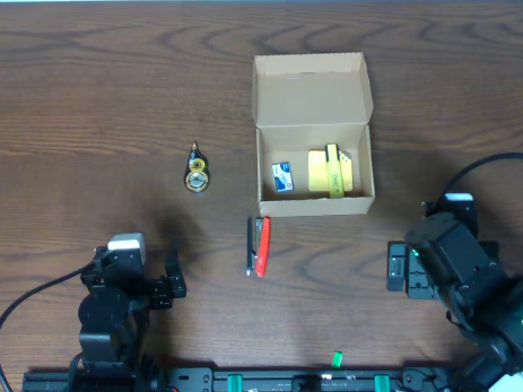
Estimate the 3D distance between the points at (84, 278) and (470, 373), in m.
0.547
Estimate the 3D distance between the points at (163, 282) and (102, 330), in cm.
13.8
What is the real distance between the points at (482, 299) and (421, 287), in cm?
13.2
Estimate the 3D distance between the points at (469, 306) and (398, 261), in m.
0.151
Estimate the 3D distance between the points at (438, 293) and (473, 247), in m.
0.108
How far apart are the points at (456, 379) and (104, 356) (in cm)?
45.7
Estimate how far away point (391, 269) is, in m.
0.656
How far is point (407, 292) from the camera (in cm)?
64.4
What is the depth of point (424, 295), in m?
0.642
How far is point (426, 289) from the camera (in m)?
0.641
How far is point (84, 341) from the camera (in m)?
0.573
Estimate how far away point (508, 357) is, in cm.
46.6
